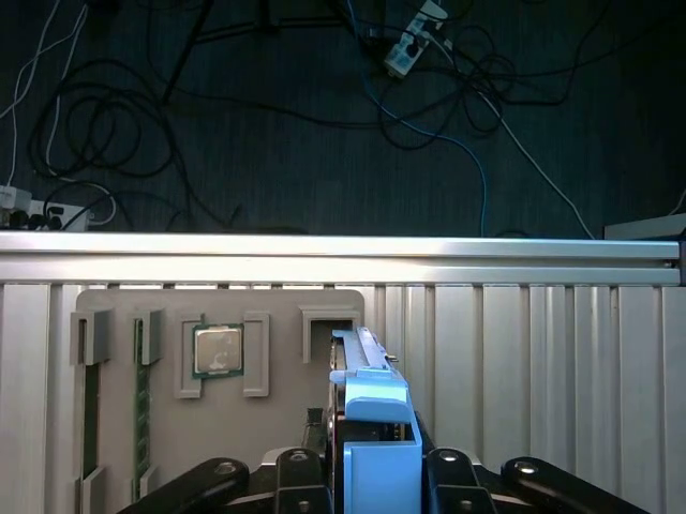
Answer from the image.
- How far does the camera sit from the disk near (375, 412)? Answer in a sentence.
- It's roughly 121 millimeters from the lens.
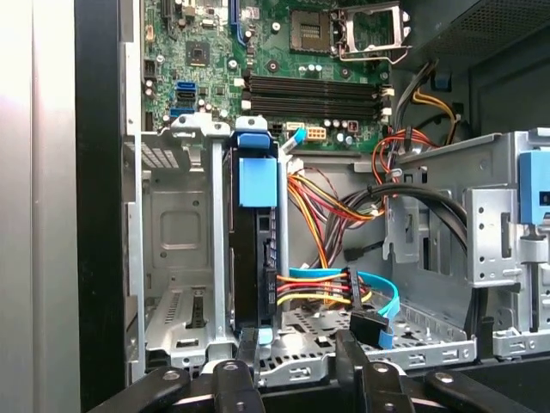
- How far does the camera sit from the point at (446, 231)? Answer in a sentence.
- It's roughly 274 millimeters from the lens.
